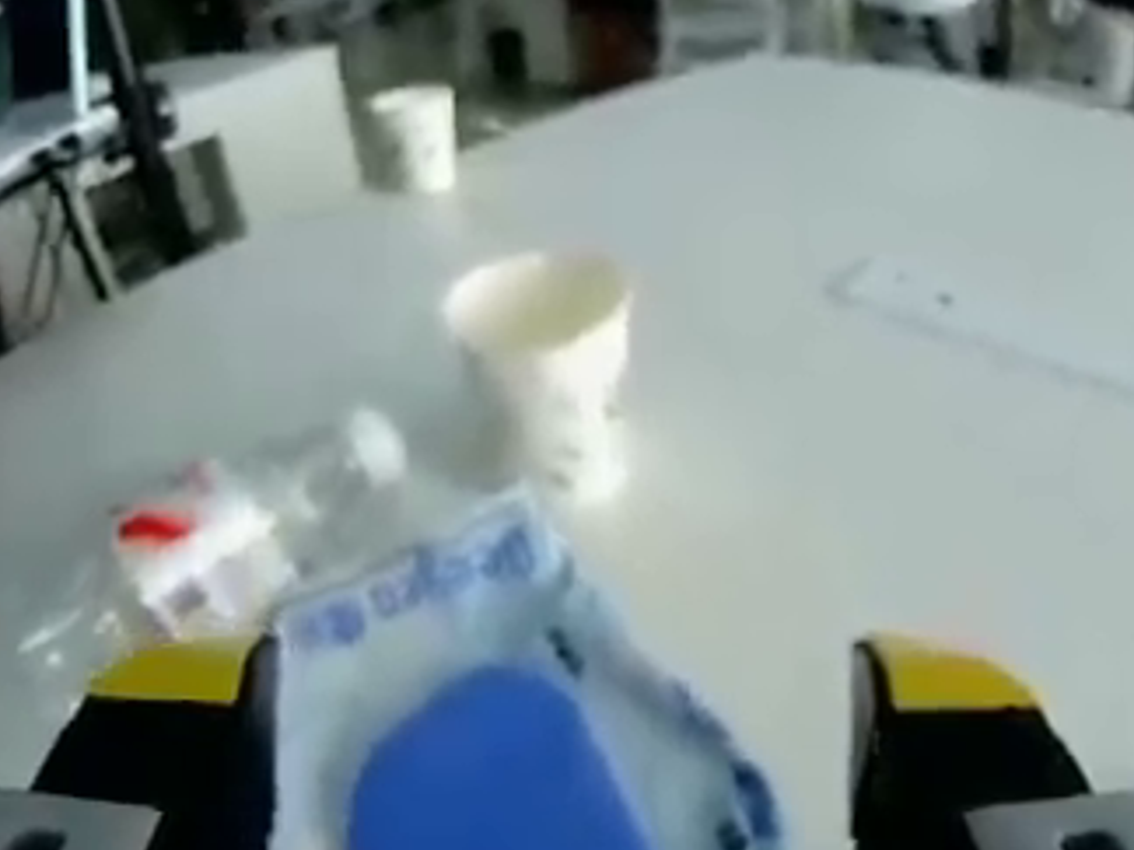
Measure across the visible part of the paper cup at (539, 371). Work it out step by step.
Actual size ≈ 8.5 cm
Edges: (539, 257), (539, 477)
Size in the image = 477 - 257 = 220 px
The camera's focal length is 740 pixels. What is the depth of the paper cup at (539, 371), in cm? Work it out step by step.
Depth = focal length * actual size / size in the image = 740 * 8.5 / 220 = 28.6 cm
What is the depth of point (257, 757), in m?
0.077
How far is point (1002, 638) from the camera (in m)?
0.189
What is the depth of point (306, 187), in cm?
197.0
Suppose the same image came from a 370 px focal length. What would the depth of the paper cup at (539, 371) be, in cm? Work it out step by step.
Depth = focal length * actual size / size in the image = 370 * 8.5 / 220 = 14.3 cm
